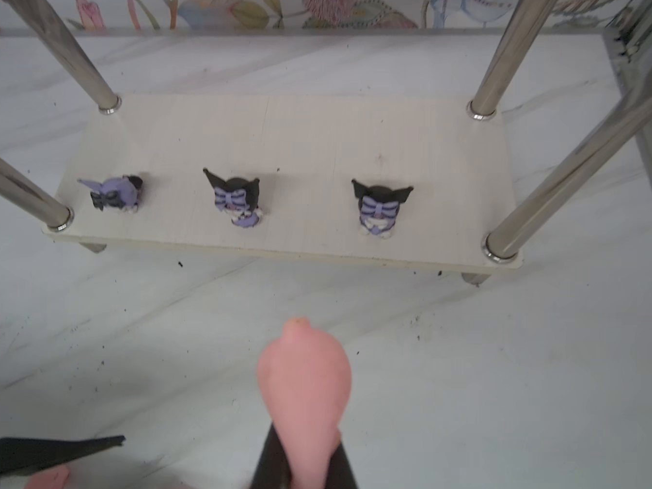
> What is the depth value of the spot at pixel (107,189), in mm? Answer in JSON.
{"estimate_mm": 306}
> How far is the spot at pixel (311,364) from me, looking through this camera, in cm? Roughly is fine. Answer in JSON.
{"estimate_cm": 8}
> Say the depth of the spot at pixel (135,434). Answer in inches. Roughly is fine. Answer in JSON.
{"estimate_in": 12}
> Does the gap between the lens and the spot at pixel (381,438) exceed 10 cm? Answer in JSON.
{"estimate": true}
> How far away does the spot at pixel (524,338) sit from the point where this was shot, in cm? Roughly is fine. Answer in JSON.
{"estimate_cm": 35}
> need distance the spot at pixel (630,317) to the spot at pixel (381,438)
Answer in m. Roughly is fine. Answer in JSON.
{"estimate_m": 0.28}
